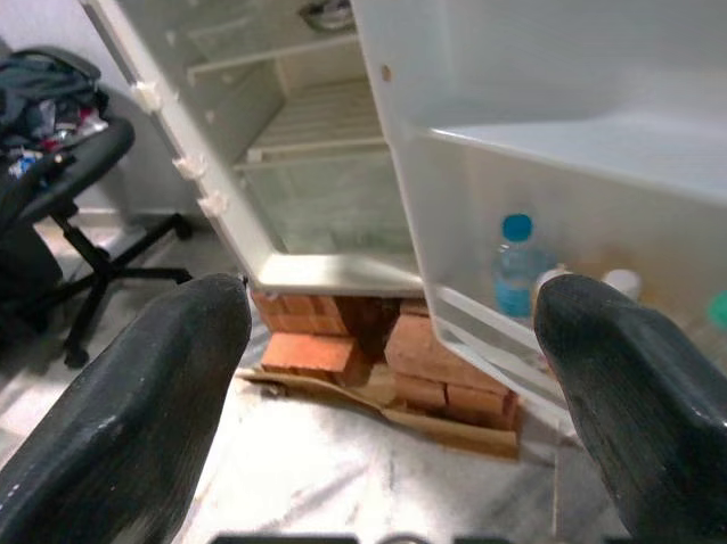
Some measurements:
does the camera sit more than 88 inches from the spot at (14, 115)
True or false? Answer: false
Estimate the camera's range to the spot at (194, 364). Roughly is fine. Answer: ~3 inches
the camera and the spot at (520, 278) less than 35 inches apart? True or false? Answer: true
Can you tell me which is farther away, the spot at (612, 136) or the spot at (235, 364)? Answer: the spot at (612, 136)
How far is the spot at (152, 313) from me, looking through this camera? Roughly is fine. Answer: ~3 inches
Tell me how far into the scene the spot at (170, 511) sits, measured from the camera. Roughly is fine. Answer: ~3 inches
Using depth, how far is the spot at (612, 136) from the spot at (235, 364)? Roughly is fine. Answer: ~15 inches
